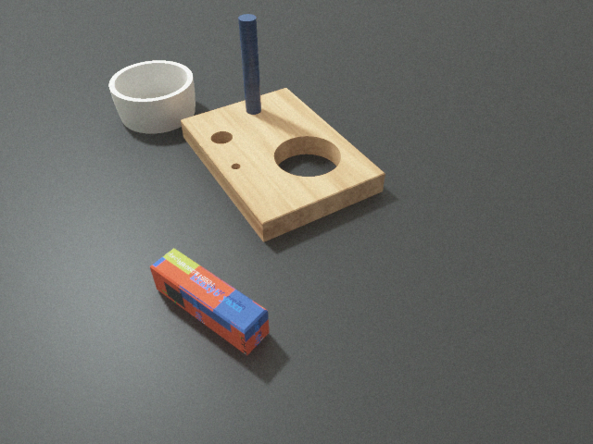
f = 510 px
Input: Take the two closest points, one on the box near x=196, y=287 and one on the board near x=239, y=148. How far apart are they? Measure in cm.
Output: ~3.7 centimeters.
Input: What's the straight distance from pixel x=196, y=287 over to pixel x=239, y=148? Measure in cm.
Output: ~9.9 centimeters.
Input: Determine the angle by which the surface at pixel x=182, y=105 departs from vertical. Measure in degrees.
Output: ~3°.
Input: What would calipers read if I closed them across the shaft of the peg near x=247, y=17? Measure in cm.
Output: ~0.9 centimeters.
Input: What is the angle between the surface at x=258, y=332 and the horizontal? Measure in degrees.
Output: ~90°.
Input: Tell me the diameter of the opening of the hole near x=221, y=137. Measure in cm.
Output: ~1.2 centimeters.
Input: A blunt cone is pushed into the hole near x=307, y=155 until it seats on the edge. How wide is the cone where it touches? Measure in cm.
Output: ~3.6 centimeters.
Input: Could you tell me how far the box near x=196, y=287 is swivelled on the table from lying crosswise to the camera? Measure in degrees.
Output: ~38°.
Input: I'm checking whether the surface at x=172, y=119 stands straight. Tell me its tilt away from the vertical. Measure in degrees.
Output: ~7°.
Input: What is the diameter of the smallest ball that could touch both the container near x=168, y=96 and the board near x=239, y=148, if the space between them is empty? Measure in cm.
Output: ~0.9 centimeters.
